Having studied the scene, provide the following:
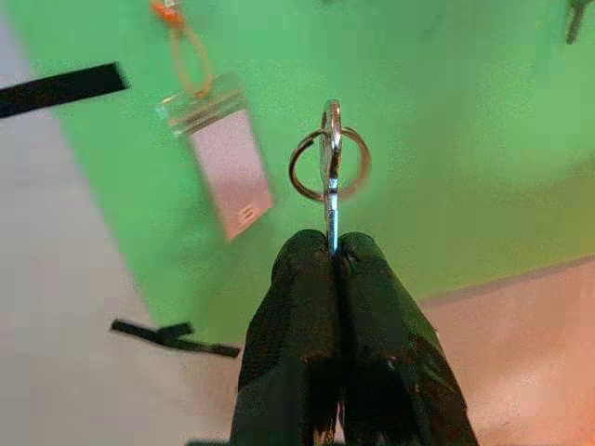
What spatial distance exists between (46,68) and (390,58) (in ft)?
0.726

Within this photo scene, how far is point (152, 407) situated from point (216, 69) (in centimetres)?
36.3

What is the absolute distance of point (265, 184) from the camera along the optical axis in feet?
0.943

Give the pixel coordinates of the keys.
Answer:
(329, 165)

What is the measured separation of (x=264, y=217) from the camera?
0.304 m

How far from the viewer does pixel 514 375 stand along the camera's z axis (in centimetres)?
50.8

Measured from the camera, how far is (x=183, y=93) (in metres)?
0.248

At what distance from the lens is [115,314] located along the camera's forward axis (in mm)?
335

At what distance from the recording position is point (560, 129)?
314mm

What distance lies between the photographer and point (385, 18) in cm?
25.0

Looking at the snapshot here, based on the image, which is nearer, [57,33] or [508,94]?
[57,33]

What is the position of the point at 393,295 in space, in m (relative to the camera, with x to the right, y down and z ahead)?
(0.017, 0.013, 0.069)

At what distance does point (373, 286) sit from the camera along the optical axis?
7.0cm

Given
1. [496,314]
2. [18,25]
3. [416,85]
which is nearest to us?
[18,25]

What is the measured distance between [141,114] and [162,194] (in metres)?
0.059

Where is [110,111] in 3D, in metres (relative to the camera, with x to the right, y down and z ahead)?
(-0.125, -0.073, 0.247)

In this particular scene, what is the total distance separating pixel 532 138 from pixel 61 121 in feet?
1.167
